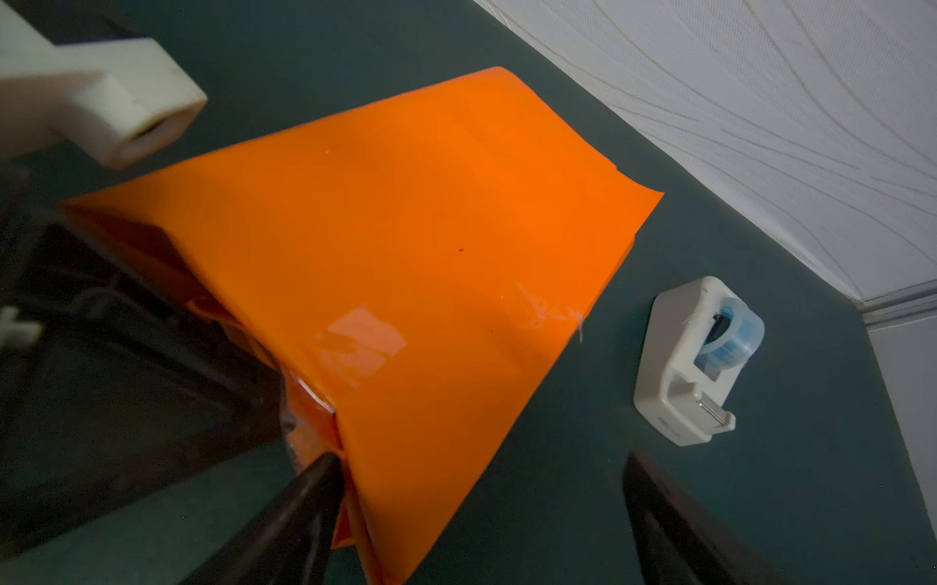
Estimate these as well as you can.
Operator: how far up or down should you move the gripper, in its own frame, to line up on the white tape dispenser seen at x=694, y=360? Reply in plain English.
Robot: For the arm to point straight at the white tape dispenser seen at x=694, y=360, its up/down shift in the gripper's own frame is 7.4 centimetres down.
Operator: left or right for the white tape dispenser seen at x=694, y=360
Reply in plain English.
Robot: With respect to the fingers, the white tape dispenser seen at x=694, y=360 is located on the right.
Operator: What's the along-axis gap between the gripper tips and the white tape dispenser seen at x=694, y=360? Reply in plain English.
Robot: Counting only the direction the gripper points, the white tape dispenser seen at x=694, y=360 is ahead of the jaw tips by 14.2 centimetres.
